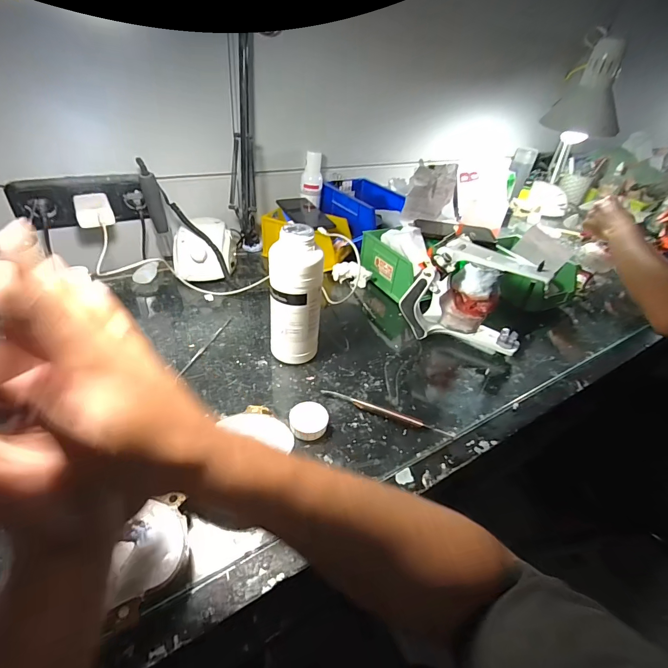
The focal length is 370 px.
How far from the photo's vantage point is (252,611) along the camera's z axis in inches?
15.81

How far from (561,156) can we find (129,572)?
1.663m

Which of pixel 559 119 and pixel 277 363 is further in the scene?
pixel 559 119

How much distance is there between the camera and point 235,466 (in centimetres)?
21.1

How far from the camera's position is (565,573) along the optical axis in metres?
1.194

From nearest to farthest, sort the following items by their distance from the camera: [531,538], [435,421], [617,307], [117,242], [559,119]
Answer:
[435,421] < [117,242] < [559,119] < [617,307] < [531,538]

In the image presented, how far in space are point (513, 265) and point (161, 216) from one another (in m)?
0.596

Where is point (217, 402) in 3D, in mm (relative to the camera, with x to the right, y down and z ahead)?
(-147, 87, 465)

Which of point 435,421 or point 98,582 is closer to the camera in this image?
point 98,582

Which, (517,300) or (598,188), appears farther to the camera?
(598,188)

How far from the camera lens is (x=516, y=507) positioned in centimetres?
126.0

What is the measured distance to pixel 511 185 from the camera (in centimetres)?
119.9

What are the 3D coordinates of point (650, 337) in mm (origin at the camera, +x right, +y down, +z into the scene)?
(561, 5, 653)

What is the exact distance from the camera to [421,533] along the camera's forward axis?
0.248 m

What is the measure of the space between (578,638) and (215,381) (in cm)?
42.5

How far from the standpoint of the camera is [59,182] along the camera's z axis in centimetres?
61.5

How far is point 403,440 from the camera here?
17.45 inches

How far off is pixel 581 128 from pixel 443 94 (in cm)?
113.6

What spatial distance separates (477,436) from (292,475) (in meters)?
0.311

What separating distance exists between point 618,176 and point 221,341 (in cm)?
152.2

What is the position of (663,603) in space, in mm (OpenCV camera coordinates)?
(892, 728, 996)

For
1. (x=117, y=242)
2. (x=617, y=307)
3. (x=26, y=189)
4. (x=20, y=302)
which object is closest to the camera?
(x=20, y=302)

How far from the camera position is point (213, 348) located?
544 mm
